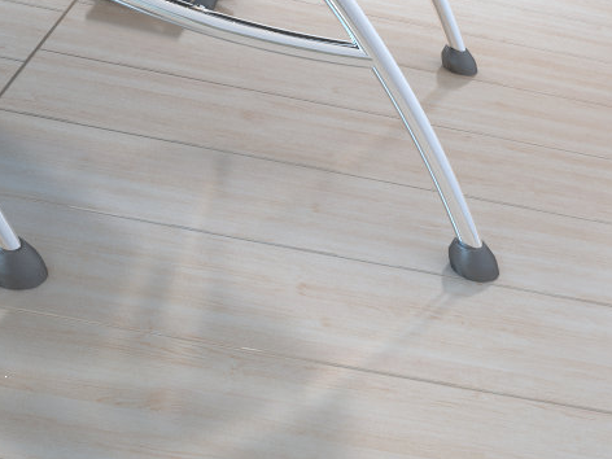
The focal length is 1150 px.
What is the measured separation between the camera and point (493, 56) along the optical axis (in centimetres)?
241

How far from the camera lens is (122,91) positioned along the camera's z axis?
197cm

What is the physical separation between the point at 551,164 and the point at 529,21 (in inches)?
29.0

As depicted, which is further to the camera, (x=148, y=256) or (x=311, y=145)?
(x=311, y=145)

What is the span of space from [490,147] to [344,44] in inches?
23.6

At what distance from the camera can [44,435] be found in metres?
1.24

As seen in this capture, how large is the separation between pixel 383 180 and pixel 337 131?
17 cm

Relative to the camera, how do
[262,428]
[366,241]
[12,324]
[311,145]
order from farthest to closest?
[311,145] > [366,241] > [12,324] > [262,428]

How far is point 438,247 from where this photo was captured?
1.70 metres

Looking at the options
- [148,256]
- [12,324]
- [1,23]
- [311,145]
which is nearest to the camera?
[12,324]

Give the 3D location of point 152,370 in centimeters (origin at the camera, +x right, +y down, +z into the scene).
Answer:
(-18, 16, 136)

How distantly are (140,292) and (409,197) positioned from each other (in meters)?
0.51

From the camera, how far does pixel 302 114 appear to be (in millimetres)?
2011

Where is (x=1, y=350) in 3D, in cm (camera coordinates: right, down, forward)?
(-35, 14, 135)

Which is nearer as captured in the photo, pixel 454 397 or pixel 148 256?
pixel 454 397

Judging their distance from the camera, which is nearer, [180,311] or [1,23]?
[180,311]

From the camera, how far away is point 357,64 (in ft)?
4.94

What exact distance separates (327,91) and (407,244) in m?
0.51

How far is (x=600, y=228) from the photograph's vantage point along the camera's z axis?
183 centimetres

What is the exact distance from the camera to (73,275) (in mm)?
1496

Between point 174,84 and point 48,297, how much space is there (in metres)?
0.68

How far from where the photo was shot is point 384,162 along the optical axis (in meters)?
1.91

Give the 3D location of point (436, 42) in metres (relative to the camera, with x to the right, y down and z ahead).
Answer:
(0.28, -0.40, 2.42)
